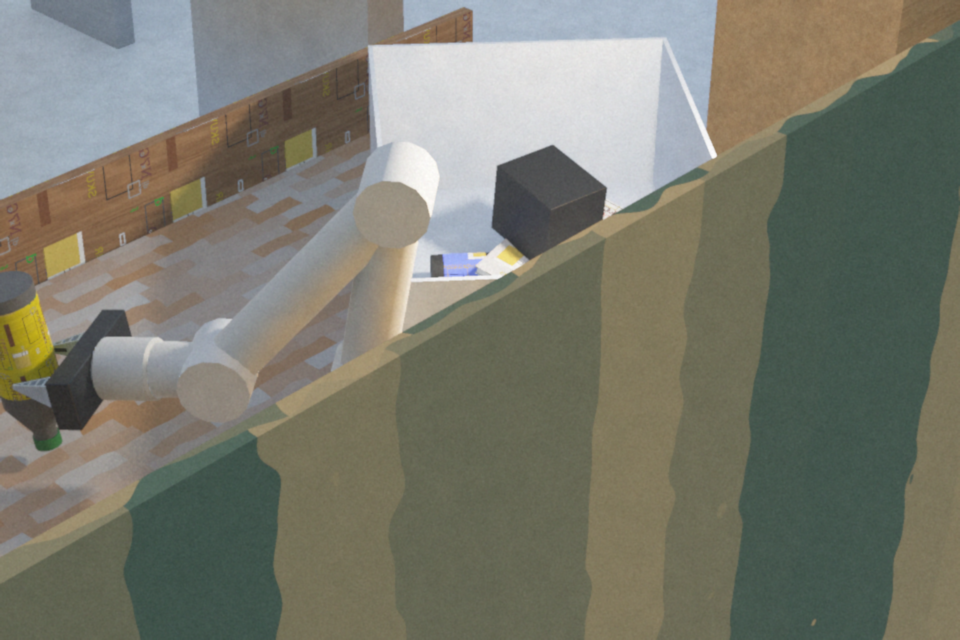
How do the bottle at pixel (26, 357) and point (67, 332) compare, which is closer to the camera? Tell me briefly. The bottle at pixel (26, 357).
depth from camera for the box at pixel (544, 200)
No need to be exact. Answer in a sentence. It's about 7 ft away.
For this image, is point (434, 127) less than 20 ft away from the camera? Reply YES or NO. YES.
